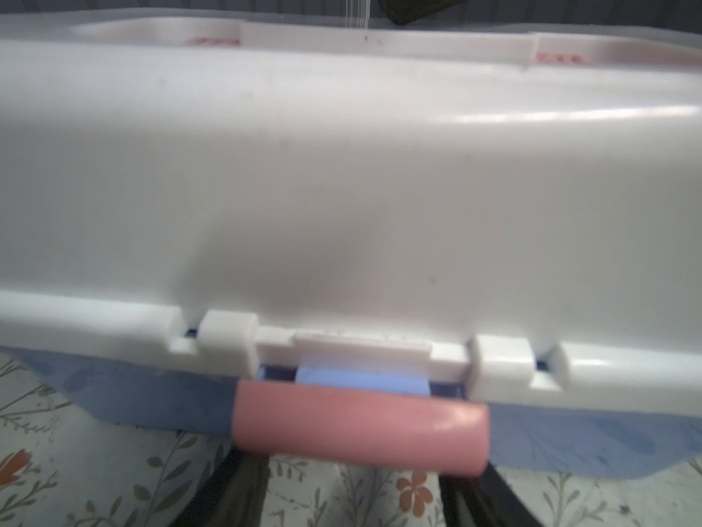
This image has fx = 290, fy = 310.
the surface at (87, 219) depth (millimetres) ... 58
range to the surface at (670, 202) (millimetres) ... 47
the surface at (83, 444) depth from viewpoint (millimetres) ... 125
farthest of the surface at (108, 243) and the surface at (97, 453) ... surface at (97, 453)
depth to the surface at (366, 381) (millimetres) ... 69
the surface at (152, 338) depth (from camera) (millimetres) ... 68
